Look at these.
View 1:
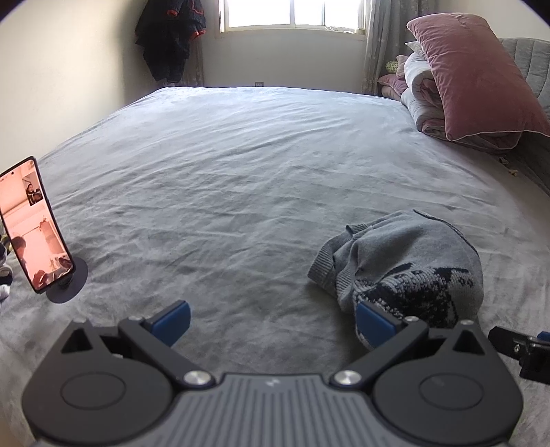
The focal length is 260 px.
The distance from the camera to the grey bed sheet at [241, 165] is 52 cm.
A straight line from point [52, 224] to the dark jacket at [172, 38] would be 237 cm long.
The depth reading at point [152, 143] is 66 cm.
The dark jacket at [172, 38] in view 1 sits 164 cm from the camera.
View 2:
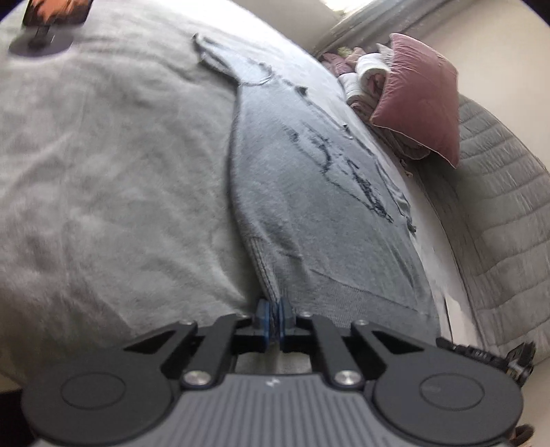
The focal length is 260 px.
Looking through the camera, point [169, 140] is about 18 cm away.
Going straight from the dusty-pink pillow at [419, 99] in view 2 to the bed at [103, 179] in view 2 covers 106 cm.
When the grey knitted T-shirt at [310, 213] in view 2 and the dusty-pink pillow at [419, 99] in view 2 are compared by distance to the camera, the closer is the grey knitted T-shirt.
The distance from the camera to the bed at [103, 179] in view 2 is 13 cm.
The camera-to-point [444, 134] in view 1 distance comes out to 70 cm.
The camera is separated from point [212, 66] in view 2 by 29 cm.
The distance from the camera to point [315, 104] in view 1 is 95 cm.
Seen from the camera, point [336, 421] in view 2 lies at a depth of 5 cm.
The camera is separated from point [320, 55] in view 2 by 186 cm.
